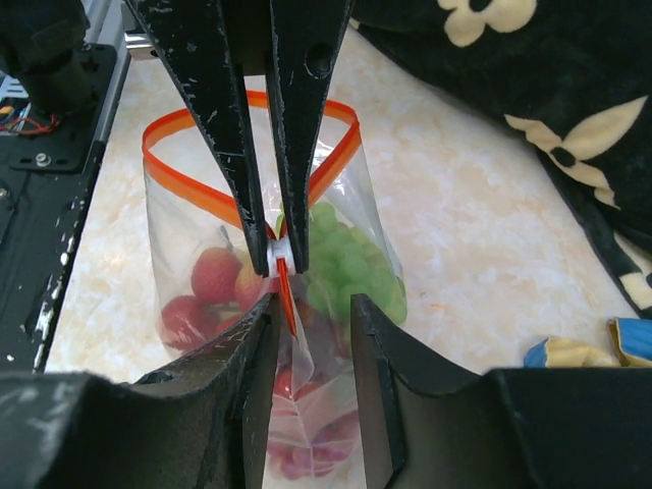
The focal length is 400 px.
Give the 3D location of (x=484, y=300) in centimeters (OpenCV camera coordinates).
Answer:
(15.9, 5.3, 40.0)

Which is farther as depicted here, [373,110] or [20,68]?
[373,110]

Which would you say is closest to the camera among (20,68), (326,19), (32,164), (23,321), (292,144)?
(326,19)

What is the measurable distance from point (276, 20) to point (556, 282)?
42.3 centimetres

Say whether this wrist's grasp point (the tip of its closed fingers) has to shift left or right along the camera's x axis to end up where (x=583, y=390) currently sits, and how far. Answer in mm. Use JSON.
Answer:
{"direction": "right", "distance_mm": 26}

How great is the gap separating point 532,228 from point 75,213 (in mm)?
487

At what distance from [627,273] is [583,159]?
0.422 ft

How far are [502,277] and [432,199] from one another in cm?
11.3

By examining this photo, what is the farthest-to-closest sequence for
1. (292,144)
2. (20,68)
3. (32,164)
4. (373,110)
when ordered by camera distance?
(373,110)
(32,164)
(20,68)
(292,144)

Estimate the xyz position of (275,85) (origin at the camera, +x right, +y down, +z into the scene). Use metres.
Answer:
(-0.014, -0.044, 0.107)

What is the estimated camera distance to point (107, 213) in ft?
1.325

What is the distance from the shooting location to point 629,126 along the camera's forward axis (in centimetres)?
36.5

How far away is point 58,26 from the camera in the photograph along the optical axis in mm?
363

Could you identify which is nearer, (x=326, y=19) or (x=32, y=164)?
(x=326, y=19)

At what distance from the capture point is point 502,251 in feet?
1.407

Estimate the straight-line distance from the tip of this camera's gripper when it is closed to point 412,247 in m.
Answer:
0.288

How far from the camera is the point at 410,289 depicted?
0.398m

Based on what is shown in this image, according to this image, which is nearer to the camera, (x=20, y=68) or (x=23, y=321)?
(x=23, y=321)

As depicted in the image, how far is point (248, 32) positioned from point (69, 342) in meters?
0.342

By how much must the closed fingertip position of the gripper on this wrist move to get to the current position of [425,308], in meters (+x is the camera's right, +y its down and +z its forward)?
(0.101, 0.039, 0.241)

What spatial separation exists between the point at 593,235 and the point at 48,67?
23.60 inches

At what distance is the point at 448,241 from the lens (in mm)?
427

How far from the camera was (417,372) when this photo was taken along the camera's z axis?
7.8 centimetres

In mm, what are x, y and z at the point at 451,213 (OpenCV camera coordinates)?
(140, -38, 445)

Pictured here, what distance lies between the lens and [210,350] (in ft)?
0.305

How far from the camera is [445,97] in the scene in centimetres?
52.9

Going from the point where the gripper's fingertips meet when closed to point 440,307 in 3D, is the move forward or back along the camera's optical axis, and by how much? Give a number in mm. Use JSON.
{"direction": "forward", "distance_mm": 243}
